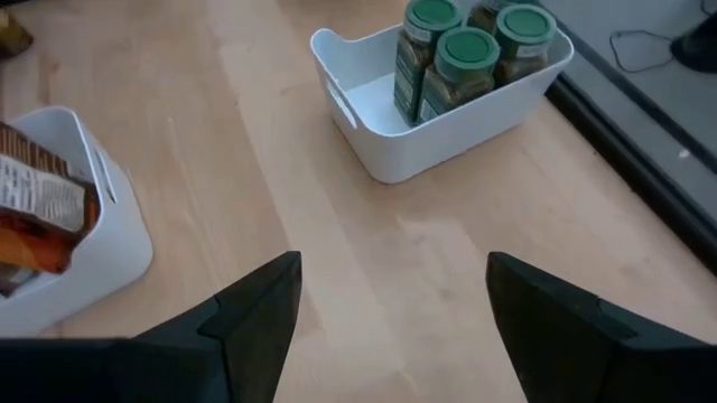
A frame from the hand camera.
how far behind point column 452, row 300, depth-wise, is point column 131, row 169, in centimetres? Tell me briefly.
Answer:
It's 6.7 cm farther away.
What's the distance from my viewpoint to point column 105, row 193, in centimetres? Tell me briefly.
Answer:
Looks like 25.9 cm.
Let me know the depth of point column 71, row 335. In centimetres, please. Tell me briefly.
Answer:
Around 27.8 cm.
Judging from the image, how far is point column 452, row 300 from point column 71, row 335, in centimetres? Tell me briefly.
Answer:
I get 29.7 cm.
